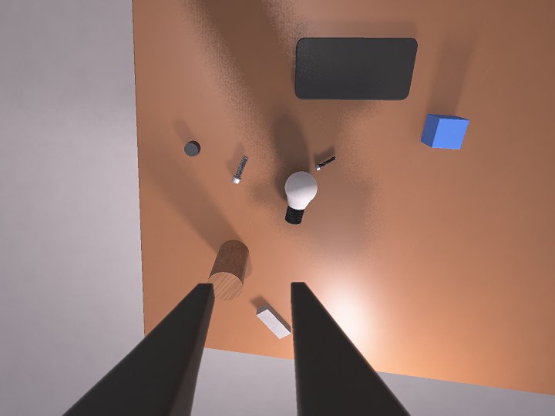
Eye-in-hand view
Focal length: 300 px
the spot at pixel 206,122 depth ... 415mm
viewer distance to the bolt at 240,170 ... 434mm
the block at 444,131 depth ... 376mm
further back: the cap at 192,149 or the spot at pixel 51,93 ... The spot at pixel 51,93
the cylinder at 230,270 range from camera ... 425mm
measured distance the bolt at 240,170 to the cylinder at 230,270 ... 144mm
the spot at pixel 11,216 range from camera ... 1240mm
